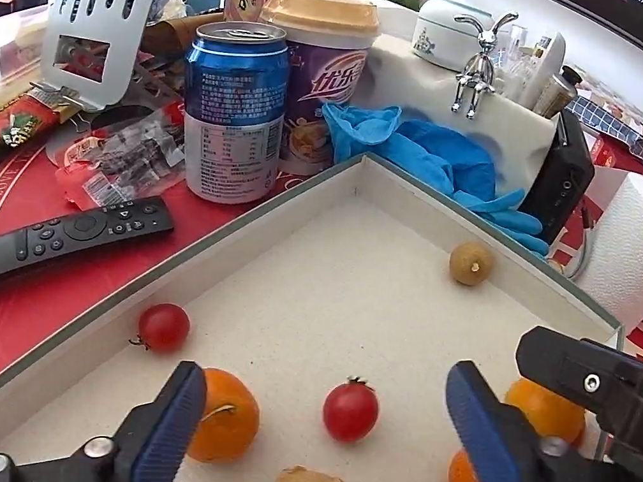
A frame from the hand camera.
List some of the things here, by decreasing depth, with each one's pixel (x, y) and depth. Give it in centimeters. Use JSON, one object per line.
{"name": "dried physalis fruit", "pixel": [471, 262], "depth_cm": 21.7}
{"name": "blue metal can", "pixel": [237, 74], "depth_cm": 18.7}
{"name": "red cherry tomato", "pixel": [162, 328], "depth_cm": 15.7}
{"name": "red cherry tomato", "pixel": [351, 409], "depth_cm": 14.0}

